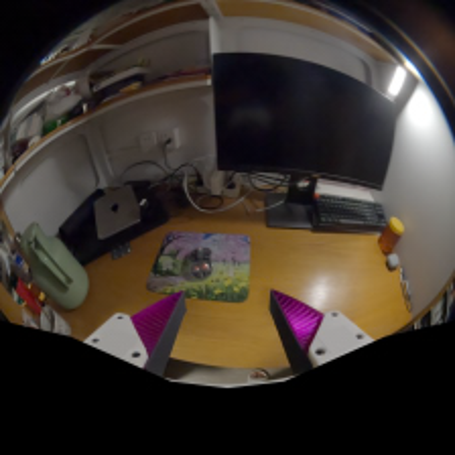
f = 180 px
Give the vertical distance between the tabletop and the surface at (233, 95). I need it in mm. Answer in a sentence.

It's 387 mm up.

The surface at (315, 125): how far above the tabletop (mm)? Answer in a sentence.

It's 330 mm up.

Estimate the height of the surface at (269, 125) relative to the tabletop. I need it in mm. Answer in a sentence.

It's 312 mm up.

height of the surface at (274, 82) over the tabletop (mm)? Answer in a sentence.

It's 428 mm up.

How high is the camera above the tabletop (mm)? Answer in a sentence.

The camera is at 401 mm.

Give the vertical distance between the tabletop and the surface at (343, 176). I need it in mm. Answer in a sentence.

Its height is 198 mm.

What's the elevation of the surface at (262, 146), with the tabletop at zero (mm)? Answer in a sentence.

Its height is 253 mm.

